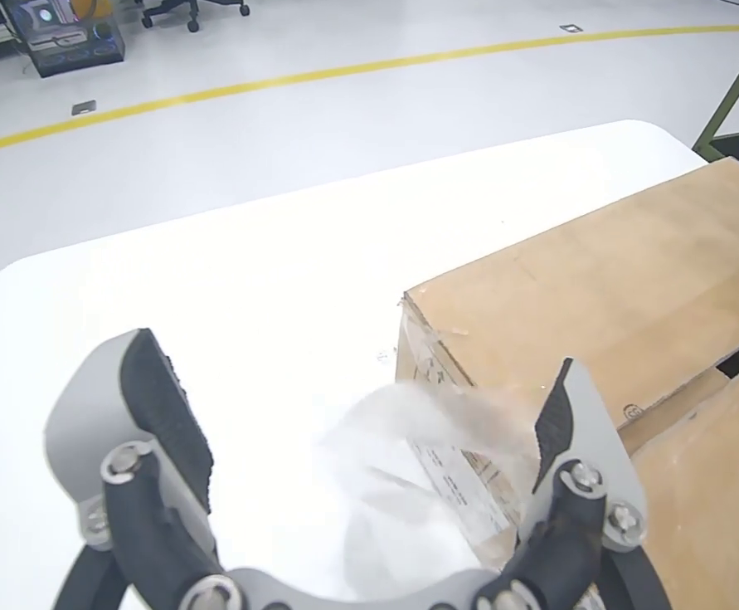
[request] Is the point at x=188, y=423 at less than 2.2 in from the camera? Return a boolean.
[reply] False
[request] Which of the point at x=498, y=206 and the point at x=683, y=75 is at the greater distance from the camera?
[reply] point at x=683, y=75
[request] Is the point at x=347, y=50 nearer than 190 in to the camera or not? Return a boolean.
[reply] True
[request] Is the point at x=266, y=84 nearer than 100 in to the camera or not? Return a boolean.
[reply] True
[request] How far off is the point at x=453, y=300 from whoever took this picture in inches? Leave out the unit.
[reply] 9
[request] Find the depth of the point at x=702, y=380. Use inches. Leave out the unit.
[reply] 8
